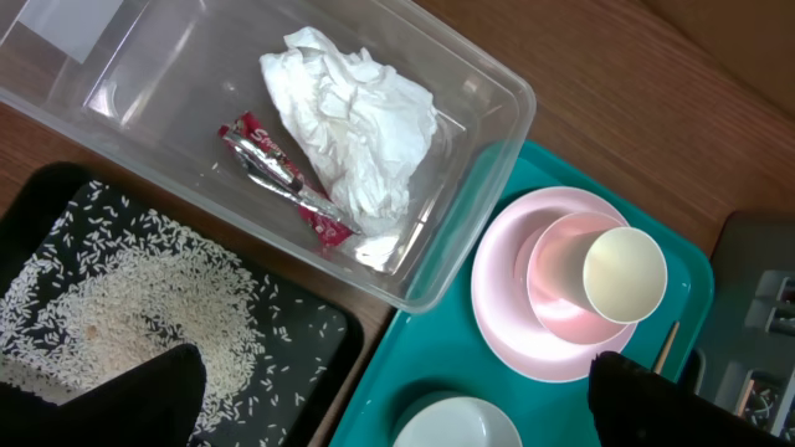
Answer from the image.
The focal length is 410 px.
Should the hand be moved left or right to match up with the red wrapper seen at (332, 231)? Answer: left
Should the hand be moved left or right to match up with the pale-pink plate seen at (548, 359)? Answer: right
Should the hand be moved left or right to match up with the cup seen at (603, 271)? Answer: right
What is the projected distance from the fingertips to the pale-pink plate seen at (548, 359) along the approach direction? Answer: roughly 22.6 cm
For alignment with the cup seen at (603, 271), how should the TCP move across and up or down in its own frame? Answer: 16.6 cm to the right and 10.5 cm down
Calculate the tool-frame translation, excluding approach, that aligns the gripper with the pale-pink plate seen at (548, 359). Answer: 14.6 cm to the right and 22.0 cm down
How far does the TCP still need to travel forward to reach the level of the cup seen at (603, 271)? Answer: roughly 20.7 cm
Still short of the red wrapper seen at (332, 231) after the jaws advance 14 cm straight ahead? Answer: yep
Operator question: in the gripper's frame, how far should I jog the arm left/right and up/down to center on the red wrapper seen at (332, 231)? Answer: 5.7 cm to the left and 8.4 cm down
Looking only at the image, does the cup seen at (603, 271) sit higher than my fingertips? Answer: yep
